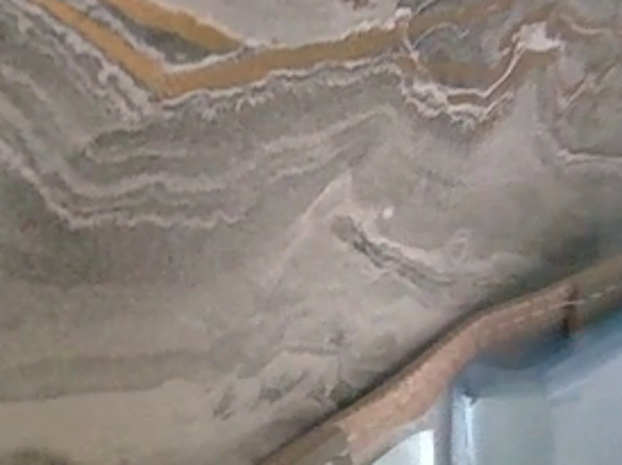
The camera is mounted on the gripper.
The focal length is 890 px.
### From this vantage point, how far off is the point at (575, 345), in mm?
Looks like 124 mm.

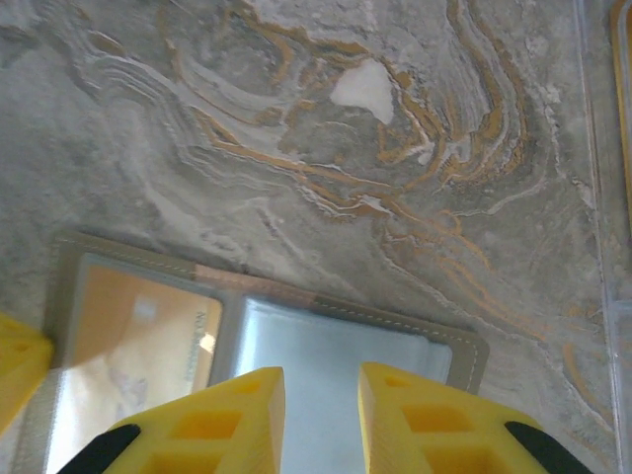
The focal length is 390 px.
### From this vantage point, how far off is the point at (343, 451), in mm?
Looks like 133 mm.

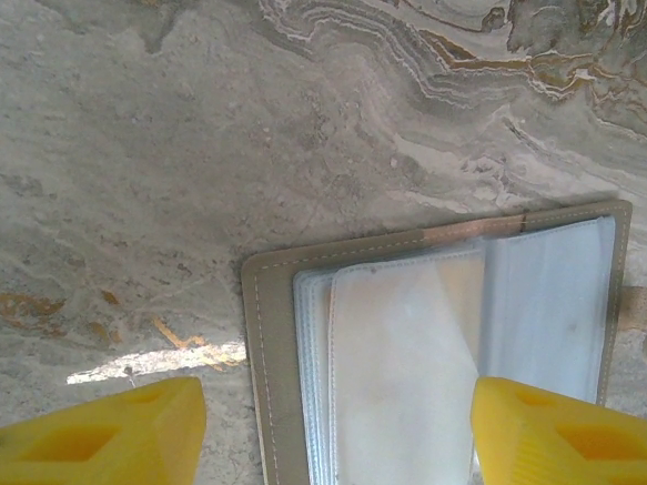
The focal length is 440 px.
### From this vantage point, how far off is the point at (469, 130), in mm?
Looks like 142 mm.

